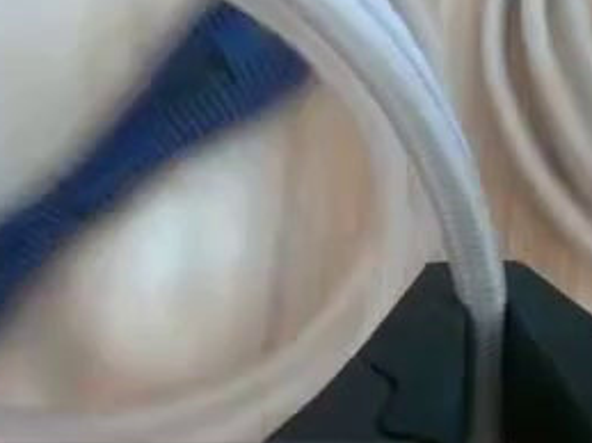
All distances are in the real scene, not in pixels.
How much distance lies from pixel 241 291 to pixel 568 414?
0.431 ft

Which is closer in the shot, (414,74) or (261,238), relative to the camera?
(414,74)

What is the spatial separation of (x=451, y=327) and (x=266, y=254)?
4.43 inches

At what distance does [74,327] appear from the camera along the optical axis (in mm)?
195

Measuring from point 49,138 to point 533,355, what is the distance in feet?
0.50

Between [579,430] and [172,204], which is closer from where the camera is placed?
[579,430]

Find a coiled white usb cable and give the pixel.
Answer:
(360,7)

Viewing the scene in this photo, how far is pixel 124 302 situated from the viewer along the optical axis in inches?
7.64

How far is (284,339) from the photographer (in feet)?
0.63

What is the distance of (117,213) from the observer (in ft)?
0.63

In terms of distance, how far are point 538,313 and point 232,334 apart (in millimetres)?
118

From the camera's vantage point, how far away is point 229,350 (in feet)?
0.63

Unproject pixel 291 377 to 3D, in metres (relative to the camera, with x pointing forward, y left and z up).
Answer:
(0.182, 0.000, -0.037)

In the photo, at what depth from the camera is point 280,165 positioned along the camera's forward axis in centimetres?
19.2

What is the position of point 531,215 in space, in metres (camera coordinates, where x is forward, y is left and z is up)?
(0.187, -0.061, 0.001)

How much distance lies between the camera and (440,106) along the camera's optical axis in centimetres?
8.7

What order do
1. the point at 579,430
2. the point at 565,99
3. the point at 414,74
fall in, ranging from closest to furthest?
the point at 579,430, the point at 414,74, the point at 565,99

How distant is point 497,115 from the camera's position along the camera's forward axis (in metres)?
0.18
